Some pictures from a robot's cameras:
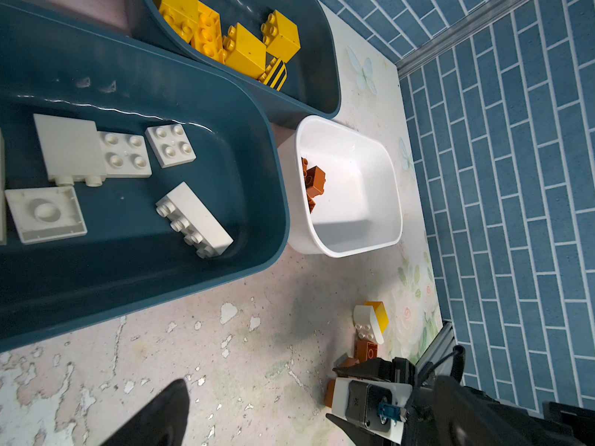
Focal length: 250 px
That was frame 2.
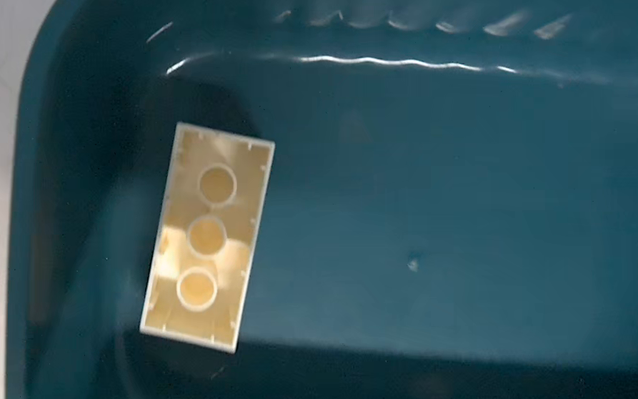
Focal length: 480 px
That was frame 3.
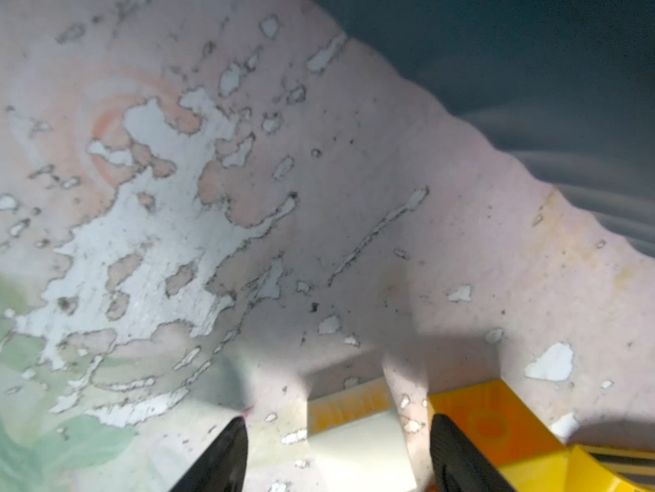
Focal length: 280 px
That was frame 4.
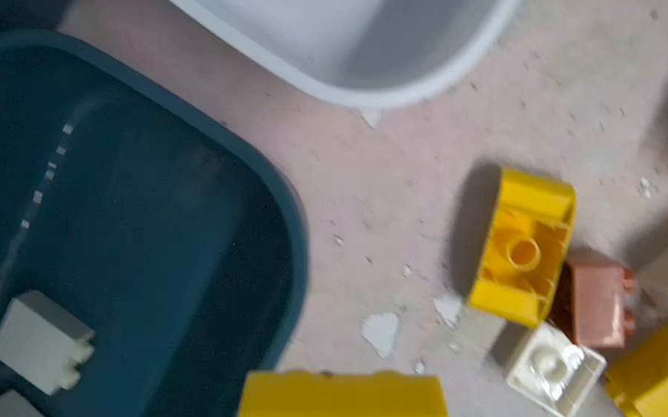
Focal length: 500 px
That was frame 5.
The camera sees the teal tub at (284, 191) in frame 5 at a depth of 17.5 cm.
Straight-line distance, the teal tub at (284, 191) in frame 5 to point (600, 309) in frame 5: 13.3 cm.
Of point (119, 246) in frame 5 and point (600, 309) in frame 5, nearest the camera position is point (600, 309) in frame 5.
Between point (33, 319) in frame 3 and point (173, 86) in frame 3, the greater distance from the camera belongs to point (173, 86) in frame 3.
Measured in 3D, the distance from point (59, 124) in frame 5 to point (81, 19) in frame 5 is 5.0 cm.
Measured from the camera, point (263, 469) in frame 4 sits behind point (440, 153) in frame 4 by 2.5 cm.
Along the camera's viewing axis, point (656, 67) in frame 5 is 21.2 cm out.
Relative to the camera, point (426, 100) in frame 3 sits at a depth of 18.1 cm.
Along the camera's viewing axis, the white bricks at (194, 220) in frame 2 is 22.1 cm out.
